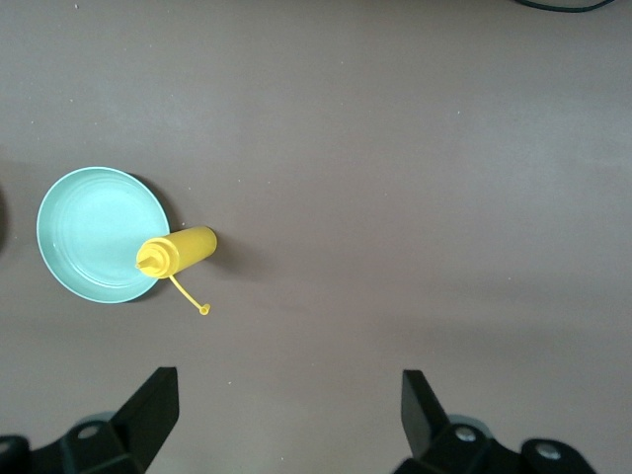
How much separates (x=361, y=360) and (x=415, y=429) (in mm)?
461

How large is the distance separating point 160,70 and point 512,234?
54.0 cm

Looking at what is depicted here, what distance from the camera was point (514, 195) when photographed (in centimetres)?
52.2

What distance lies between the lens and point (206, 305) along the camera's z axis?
0.433 meters

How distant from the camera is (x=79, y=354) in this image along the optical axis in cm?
60.3

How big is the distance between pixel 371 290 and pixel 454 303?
0.396 ft

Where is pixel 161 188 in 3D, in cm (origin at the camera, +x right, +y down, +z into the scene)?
(-22.8, -7.3, 55.3)

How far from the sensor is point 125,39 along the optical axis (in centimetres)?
52.5

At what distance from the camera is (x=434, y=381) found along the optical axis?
0.570 metres

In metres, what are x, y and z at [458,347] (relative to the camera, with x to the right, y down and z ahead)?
(0.206, 0.159, 0.559)

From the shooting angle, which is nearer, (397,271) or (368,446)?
(397,271)

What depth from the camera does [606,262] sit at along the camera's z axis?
0.527 meters

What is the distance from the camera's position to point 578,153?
0.509 m

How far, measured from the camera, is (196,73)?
0.526 m

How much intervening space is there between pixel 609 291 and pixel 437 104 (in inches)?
14.09

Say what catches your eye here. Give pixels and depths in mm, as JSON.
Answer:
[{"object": "mint green plate", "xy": [94, 232], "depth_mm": 564}, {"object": "yellow squeeze bottle", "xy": [178, 252], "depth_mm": 411}]

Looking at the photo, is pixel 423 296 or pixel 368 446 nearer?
pixel 423 296
